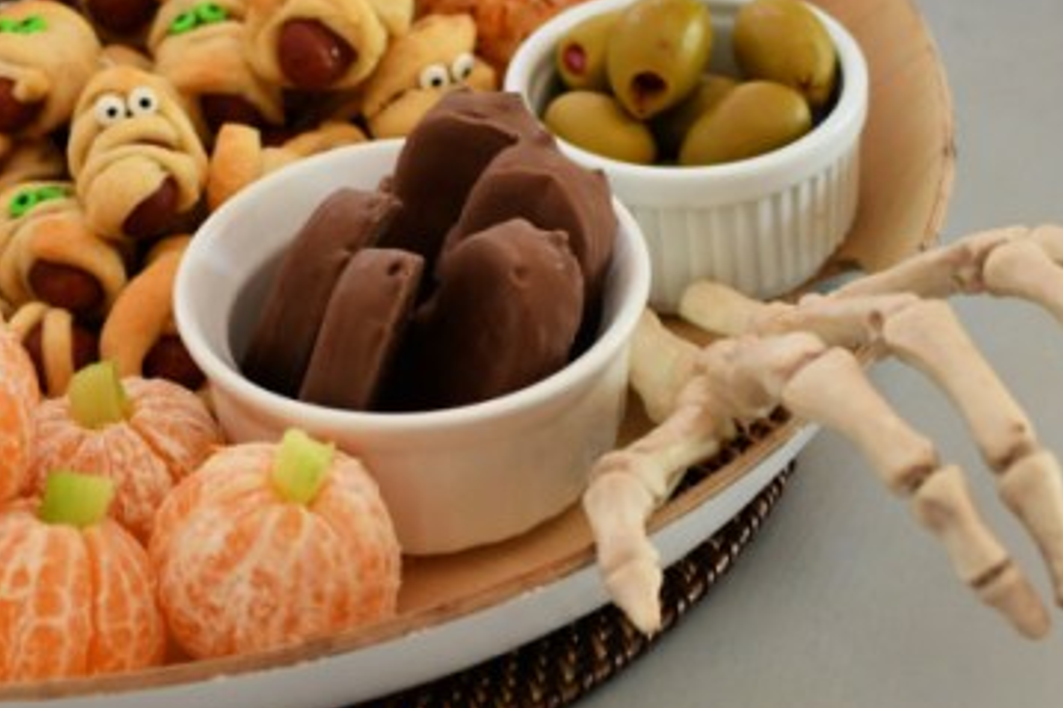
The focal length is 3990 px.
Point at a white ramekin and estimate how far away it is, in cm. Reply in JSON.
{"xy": [407, 448], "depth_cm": 87.9}
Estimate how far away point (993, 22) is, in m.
1.102
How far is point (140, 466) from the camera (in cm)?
88.8
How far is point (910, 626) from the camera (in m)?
0.889
